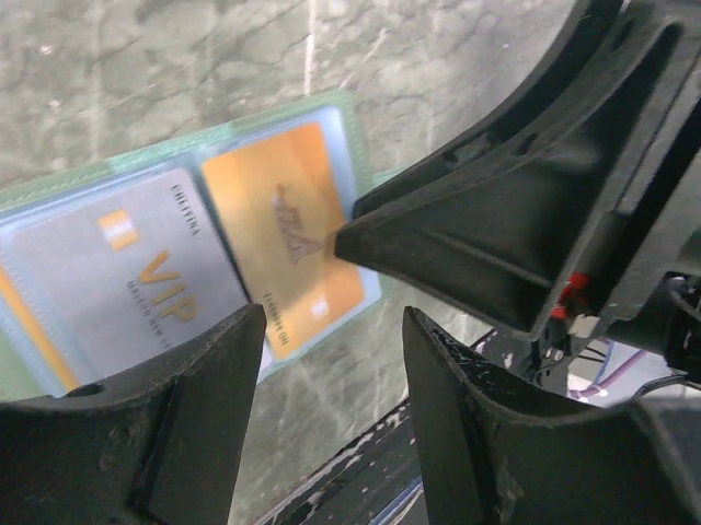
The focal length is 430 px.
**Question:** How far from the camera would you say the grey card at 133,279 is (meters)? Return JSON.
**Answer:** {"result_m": 0.140}

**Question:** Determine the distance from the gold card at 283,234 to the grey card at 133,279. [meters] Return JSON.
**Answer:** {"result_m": 0.057}

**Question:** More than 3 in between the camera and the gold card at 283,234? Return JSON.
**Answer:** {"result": true}

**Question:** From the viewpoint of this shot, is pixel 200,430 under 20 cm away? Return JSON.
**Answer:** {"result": true}

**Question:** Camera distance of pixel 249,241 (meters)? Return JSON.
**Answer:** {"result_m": 0.163}

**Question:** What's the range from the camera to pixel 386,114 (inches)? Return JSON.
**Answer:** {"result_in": 8.0}

